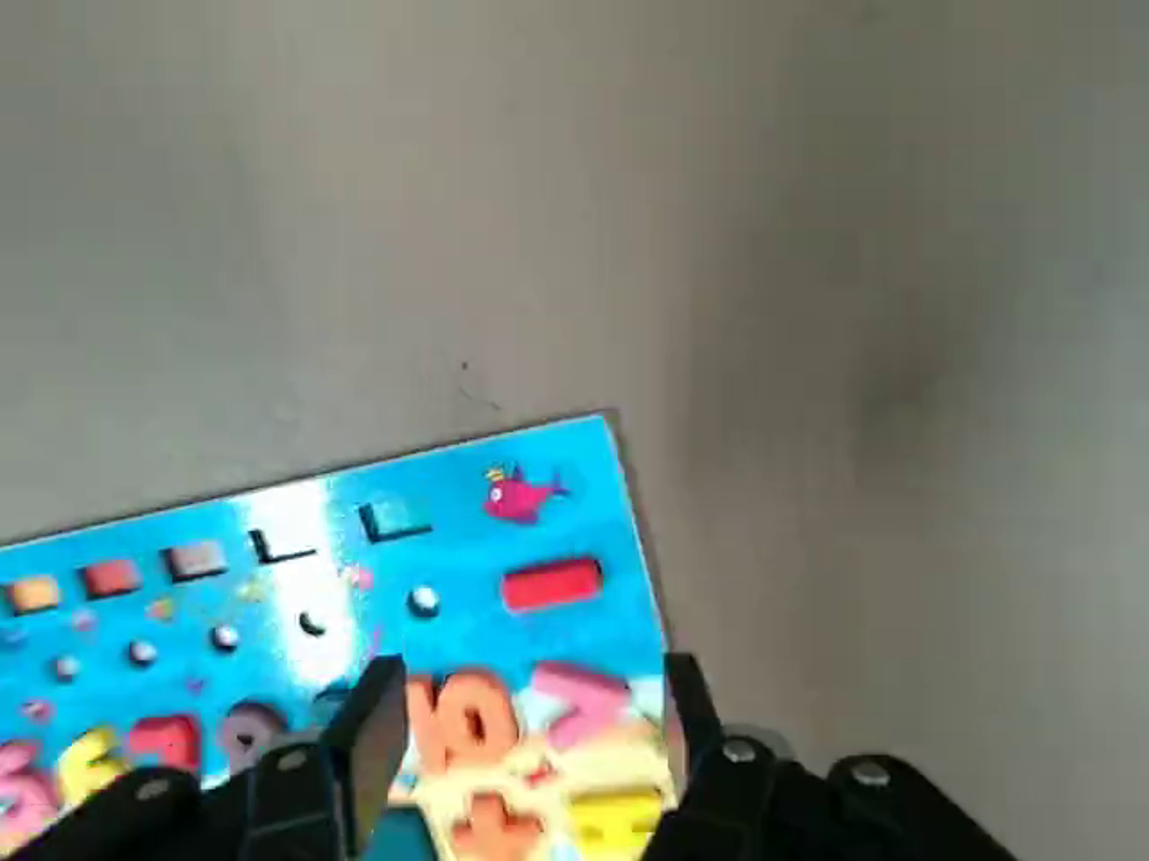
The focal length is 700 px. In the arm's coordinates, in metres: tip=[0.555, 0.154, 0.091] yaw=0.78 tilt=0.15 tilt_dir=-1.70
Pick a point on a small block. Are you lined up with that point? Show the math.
Small block: pixel (541, 587)
Spot straight below the gripper: (582, 540)
Offset right in the image ≈ -0.015 m
Offset up in the image ≈ -0.016 m
Image right, in the arm's axes = (cos(yaw), sin(yaw)) = (cos(0.78), sin(0.78)) = (0.711, 0.703)
Image up, in the arm's axes = (-sin(yaw), cos(yaw)) = (-0.703, 0.711)
Move = offset right · image right + offset up · image up = -0.015 · (0.711, 0.703) + (-0.016) · (-0.703, 0.711) = (0.001, -0.022) m
Target = tip + move = (0.555, 0.154) + (0.001, -0.022) = (0.556, 0.132) m
Distance to move = √(0.001² + (-0.022)²) = 0.022 m
Lined up (within 0.02 m)? 0.022 ≥ 0.02, so no
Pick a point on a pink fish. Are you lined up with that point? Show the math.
Pink fish: pixel (516, 501)
Spot straight below the gripper: (582, 540)
Offset right in the image ≈ -0.023 m
Offset up in the image ≈ 0.013 m
Image right, in the arm's axes = (cos(yaw), sin(yaw)) = (cos(0.78), sin(0.78)) = (0.711, 0.703)
Image up, in the arm's axes = (-sin(yaw), cos(yaw)) = (-0.703, 0.711)
Move = offset right · image right + offset up · image up = -0.023 · (0.711, 0.703) + 0.013 · (-0.703, 0.711) = (-0.025, -0.007) m
Target = tip + move = (0.555, 0.154) + (-0.025, -0.007) = (0.530, 0.147) m
Distance to move = √((-0.025)² + (-0.007)²) = 0.026 m
Lined up (within 0.02 m)? 0.026 ≥ 0.02, so no
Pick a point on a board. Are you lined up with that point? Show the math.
Board: pixel (189, 635)
Spot straight below the gripper: (582, 540)
Offset right in the image ≈ -0.152 m
Offset up in the image ≈ -0.044 m
Image right, in the arm's axes = (cos(yaw), sin(yaw)) = (cos(0.78), sin(0.78)) = (0.711, 0.703)
Image up, in the arm's axes = (-sin(yaw), cos(yaw)) = (-0.703, 0.711)
Move = offset right · image right + offset up · image up = -0.152 · (0.711, 0.703) + (-0.044) · (-0.703, 0.711) = (-0.077, -0.138) m
Target = tip + move = (0.555, 0.154) + (-0.077, -0.138) = (0.478, 0.016) m
Distance to move = √((-0.077)² + (-0.138)²) = 0.158 m
Lined up (within 0.02 m)? 0.158 ≥ 0.02, so no
